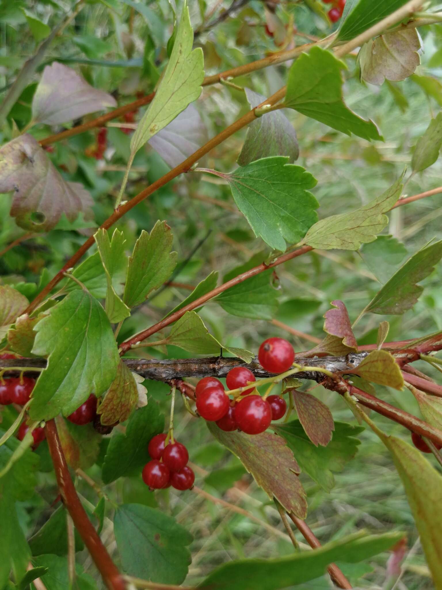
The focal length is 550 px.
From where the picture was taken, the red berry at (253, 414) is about 112 millimeters away.
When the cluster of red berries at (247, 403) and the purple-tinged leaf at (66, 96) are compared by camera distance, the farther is the purple-tinged leaf.
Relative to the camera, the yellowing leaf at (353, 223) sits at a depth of 125 millimeters.
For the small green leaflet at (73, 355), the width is 18 millimeters.
